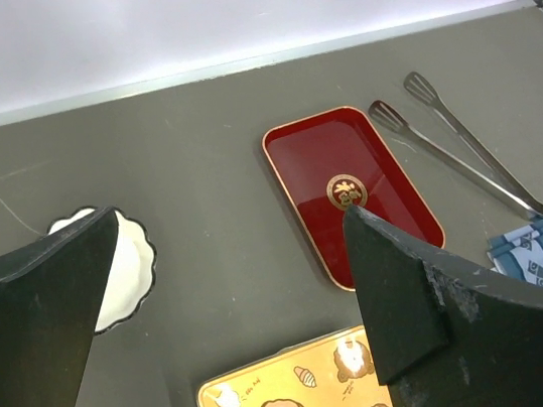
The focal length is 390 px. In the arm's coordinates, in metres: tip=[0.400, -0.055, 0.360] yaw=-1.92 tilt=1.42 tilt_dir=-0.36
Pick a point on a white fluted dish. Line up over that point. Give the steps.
White fluted dish: at (128, 261)
Going straight down, the gripper lands at: (213, 341)
Offset right in the image ≈ -0.097 m
Offset up in the image ≈ 0.076 m
Image right, in the arm's axes = (cos(yaw), sin(yaw)) = (cos(-1.92), sin(-1.92)) = (-0.342, -0.940)
Image up, in the arm's axes = (-sin(yaw), cos(yaw)) = (0.940, -0.342)
Move = offset right * image right + offset up * image up = -0.097 * (-0.342, -0.940) + 0.076 * (0.940, -0.342) = (0.105, 0.065) m
Target = tip + move = (0.400, -0.055) + (0.105, 0.065) = (0.505, 0.010) m
Distance to move = sqrt(0.105^2 + 0.065^2) = 0.123 m
Lined up to begin with (within 0.02 m)? 0.123 >= 0.02, so no
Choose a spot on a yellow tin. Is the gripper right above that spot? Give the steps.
Yellow tin: at (301, 382)
Going straight down, the gripper lands at: (213, 341)
Offset right in the image ≈ 0.085 m
Offset up in the image ≈ -0.041 m
Image right, in the arm's axes = (cos(yaw), sin(yaw)) = (cos(-1.92), sin(-1.92)) = (-0.342, -0.940)
Image up, in the arm's axes = (-sin(yaw), cos(yaw)) = (0.940, -0.342)
Move = offset right * image right + offset up * image up = 0.085 * (-0.342, -0.940) + (-0.041) * (0.940, -0.342) = (-0.068, -0.066) m
Target = tip + move = (0.400, -0.055) + (-0.068, -0.066) = (0.332, -0.121) m
Distance to move = sqrt((-0.068)^2 + (-0.066)^2) = 0.095 m
Lined up (within 0.02 m)? 0.095 >= 0.02, so no
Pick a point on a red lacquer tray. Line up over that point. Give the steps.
Red lacquer tray: at (352, 189)
Going straight down, the gripper lands at: (213, 341)
Offset right in the image ≈ 0.185 m
Offset up in the image ≈ 0.194 m
Image right, in the arm's axes = (cos(yaw), sin(yaw)) = (cos(-1.92), sin(-1.92)) = (-0.342, -0.940)
Image up, in the arm's axes = (-sin(yaw), cos(yaw)) = (0.940, -0.342)
Move = offset right * image right + offset up * image up = 0.185 * (-0.342, -0.940) + 0.194 * (0.940, -0.342) = (0.119, -0.240) m
Target = tip + move = (0.400, -0.055) + (0.119, -0.240) = (0.519, -0.295) m
Distance to move = sqrt(0.119^2 + (-0.240)^2) = 0.268 m
Lined up to begin with (within 0.02 m)? 0.268 >= 0.02, so no
